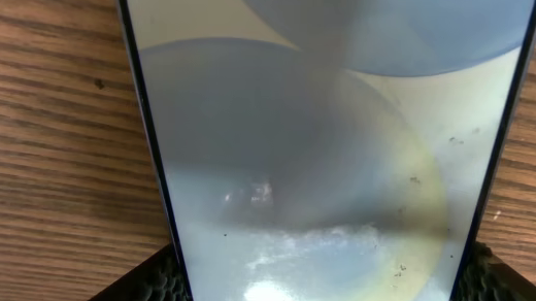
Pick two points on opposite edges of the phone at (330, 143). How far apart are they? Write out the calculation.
True span ≈ 7.7 cm
Endpoints: (148, 143), (502, 143)
Span in pixels = 502 - 148 = 354 px
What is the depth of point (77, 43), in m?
0.070
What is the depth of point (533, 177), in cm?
8.5
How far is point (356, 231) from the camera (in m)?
0.084
